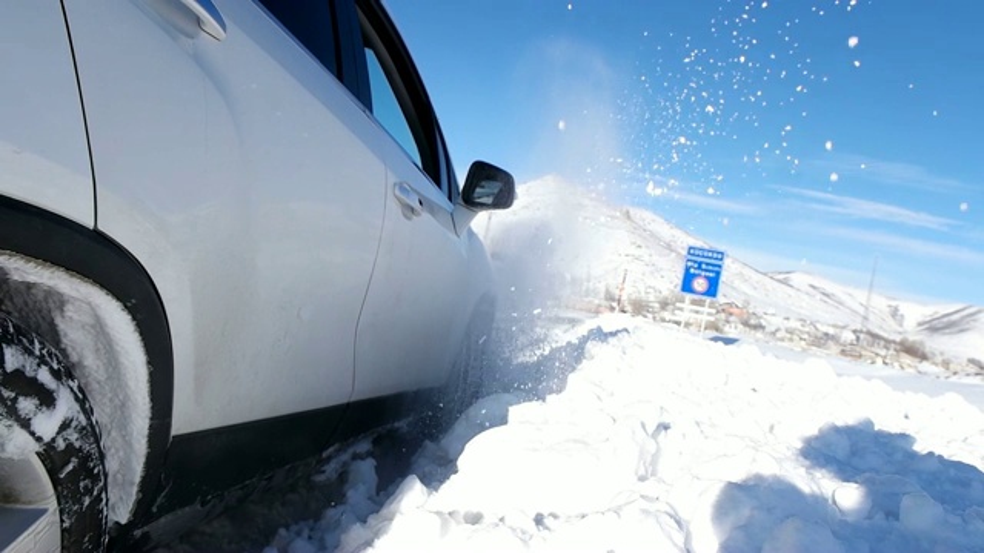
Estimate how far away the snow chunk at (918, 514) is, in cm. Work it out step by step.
Endpoints: (898, 513), (944, 513)
Physical size ≈ 16.4 cm
Size in the image = 944 − 898 = 46 px
Focal length ≈ 630 px
Depth = focal length × physical size ÷ size in the image = 630 × 16.4 ÷ 46 = 224.6 cm
